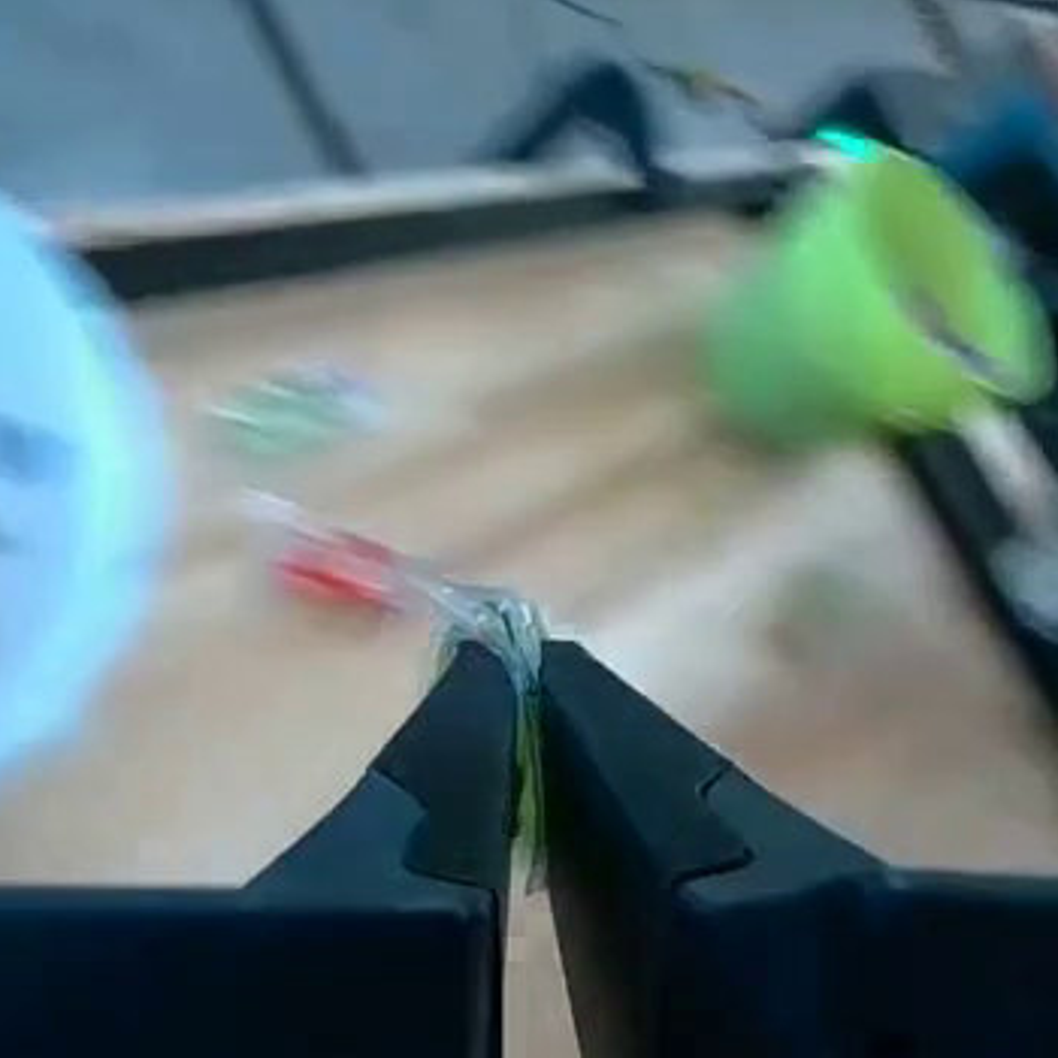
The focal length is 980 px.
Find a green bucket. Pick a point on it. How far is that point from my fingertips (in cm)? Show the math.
Where the fingertips would meet: at (526, 693), depth ≈ 11.0 cm
Green bucket: at (875, 331), depth ≈ 45.6 cm
Ahead = object depth − fingertip depth = 45.6 − 11.0 = 34.6 cm
Right of the fingertips ≈ 19.6 cm
Down from the fingertips ≈ -10.8 cm
Straight-line distance = √(ahead² + right² + down²) = √(34.6² + 19.6² + (-10.8)²) = 41.2 cm
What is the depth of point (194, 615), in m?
0.324
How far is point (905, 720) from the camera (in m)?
0.519
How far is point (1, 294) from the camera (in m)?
0.220
